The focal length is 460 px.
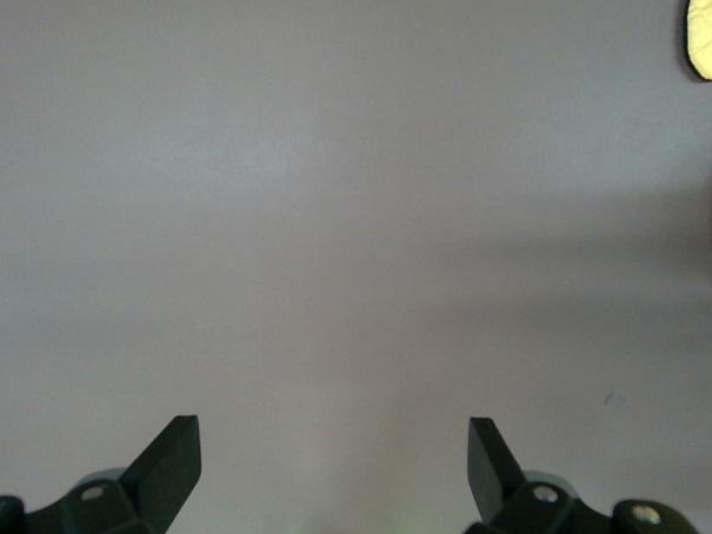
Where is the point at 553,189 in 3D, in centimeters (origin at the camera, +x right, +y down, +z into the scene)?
(25.4, -9.9, 58.1)

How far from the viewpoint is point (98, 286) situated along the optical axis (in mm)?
637

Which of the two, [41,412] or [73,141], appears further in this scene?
[41,412]

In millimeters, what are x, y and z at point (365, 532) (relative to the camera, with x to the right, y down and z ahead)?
(14, 398, 675)

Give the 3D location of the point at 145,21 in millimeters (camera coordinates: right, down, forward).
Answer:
(-266, -310, 578)

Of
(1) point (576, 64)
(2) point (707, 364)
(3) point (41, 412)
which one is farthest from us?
(3) point (41, 412)

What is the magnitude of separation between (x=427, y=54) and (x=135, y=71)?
37.3 cm

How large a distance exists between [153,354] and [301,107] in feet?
1.310

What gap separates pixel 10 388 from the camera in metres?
0.670

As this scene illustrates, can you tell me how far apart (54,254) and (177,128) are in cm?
24.9

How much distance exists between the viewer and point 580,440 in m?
0.633

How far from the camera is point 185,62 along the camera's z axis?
0.583 metres

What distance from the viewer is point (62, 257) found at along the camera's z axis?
63.3 cm

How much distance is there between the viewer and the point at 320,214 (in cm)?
60.2

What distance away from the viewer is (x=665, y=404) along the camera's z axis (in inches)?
24.33

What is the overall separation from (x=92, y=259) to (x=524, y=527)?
67.3 cm

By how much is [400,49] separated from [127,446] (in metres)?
0.674

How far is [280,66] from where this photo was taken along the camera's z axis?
0.577 metres

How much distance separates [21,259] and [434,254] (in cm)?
57.1

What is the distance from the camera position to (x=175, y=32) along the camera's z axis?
57.8cm

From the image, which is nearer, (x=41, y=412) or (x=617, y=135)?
(x=617, y=135)

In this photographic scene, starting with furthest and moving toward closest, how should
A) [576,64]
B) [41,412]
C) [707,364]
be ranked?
1. [41,412]
2. [707,364]
3. [576,64]

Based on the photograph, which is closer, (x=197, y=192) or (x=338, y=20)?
(x=338, y=20)
